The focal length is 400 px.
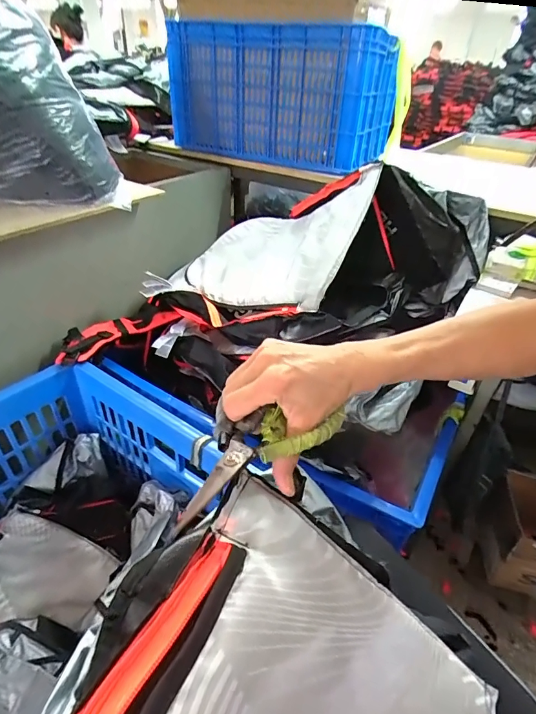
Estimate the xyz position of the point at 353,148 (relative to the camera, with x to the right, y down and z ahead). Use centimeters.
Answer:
(21.4, -52.2, 99.8)

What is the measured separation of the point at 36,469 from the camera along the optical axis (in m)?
0.824

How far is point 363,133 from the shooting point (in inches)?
39.54

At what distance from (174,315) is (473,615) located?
1.008 metres

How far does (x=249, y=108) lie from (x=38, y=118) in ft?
1.800

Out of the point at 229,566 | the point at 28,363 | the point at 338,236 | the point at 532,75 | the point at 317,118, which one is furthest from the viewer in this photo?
the point at 532,75

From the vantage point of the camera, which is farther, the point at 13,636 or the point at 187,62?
the point at 187,62

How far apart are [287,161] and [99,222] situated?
522 millimetres

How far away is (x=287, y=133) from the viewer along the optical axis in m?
1.011

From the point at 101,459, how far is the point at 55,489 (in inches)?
3.92

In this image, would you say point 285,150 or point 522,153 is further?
point 522,153

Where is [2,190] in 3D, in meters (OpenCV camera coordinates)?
(-0.478, -0.300, 0.718)

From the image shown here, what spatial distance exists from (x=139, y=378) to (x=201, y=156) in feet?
2.249

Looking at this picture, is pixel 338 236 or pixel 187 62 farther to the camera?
pixel 187 62

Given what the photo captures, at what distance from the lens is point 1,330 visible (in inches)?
31.62

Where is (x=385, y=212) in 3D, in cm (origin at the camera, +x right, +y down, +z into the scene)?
(23.1, -28.6, 78.7)

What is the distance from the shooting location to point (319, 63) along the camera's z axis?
91.0cm

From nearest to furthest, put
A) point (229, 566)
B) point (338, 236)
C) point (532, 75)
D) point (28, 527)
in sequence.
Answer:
point (229, 566)
point (338, 236)
point (28, 527)
point (532, 75)

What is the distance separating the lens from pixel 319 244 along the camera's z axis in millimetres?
709

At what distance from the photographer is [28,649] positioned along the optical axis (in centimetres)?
71.1

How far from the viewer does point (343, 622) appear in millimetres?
286

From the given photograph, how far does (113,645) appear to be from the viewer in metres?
0.237

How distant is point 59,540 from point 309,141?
1.065 meters
